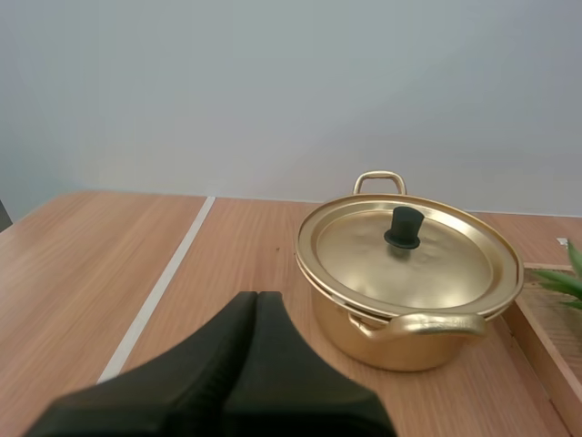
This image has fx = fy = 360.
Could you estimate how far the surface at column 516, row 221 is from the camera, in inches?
18.3

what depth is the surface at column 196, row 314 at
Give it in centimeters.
30.7

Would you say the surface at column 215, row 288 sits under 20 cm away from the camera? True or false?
False

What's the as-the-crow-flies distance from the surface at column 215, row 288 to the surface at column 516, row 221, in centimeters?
39.6

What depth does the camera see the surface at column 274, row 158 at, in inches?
18.4

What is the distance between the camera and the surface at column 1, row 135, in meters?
0.476

